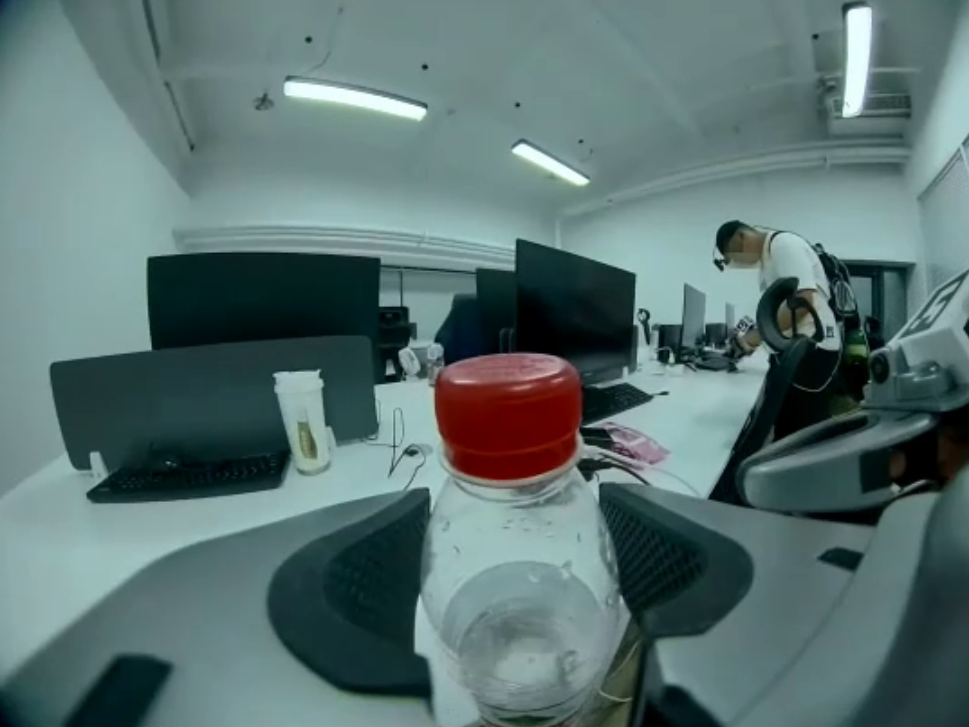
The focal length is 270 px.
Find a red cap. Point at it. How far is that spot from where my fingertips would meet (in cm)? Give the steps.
Where the fingertips would meet: at (529, 486), depth ≈ 11.0 cm
Red cap: at (504, 410), depth ≈ 6.1 cm
Forward = object depth − fingertip depth = 6.1 − 11.0 = -4.9 cm
Right of the fingertips ≈ -0.9 cm
Down from the fingertips ≈ -4.2 cm
Total distance = √(forward² + right² + down²) = √((-4.9)² + (-0.9)² + (-4.2)²) = 6.5 cm
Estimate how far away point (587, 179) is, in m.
3.051
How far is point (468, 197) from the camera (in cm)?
341.9
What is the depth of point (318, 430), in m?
0.434
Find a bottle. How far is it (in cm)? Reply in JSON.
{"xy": [520, 590], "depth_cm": 6.1}
